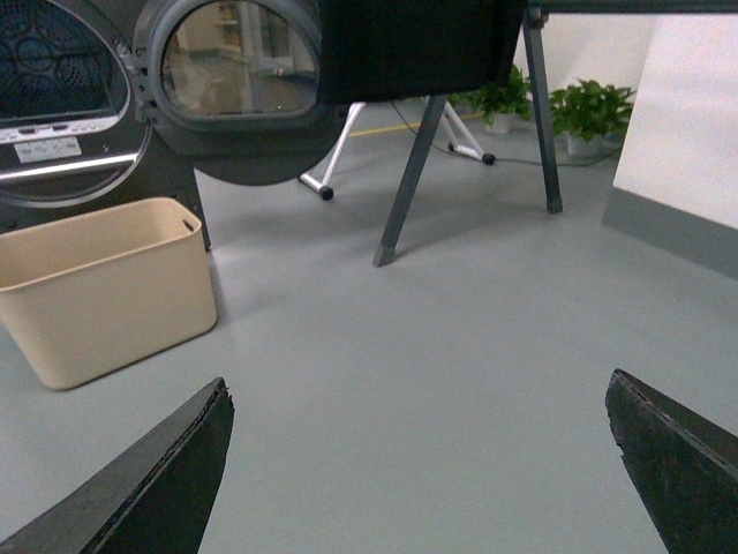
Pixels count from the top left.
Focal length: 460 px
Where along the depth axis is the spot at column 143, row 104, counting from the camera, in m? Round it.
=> 0.96 m
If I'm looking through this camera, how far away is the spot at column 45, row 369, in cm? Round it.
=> 83 cm
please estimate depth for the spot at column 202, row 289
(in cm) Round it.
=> 95 cm
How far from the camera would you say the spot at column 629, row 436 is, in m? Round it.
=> 0.09 m
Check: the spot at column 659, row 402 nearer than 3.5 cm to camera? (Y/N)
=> N
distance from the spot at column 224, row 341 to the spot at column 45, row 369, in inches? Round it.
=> 13 in
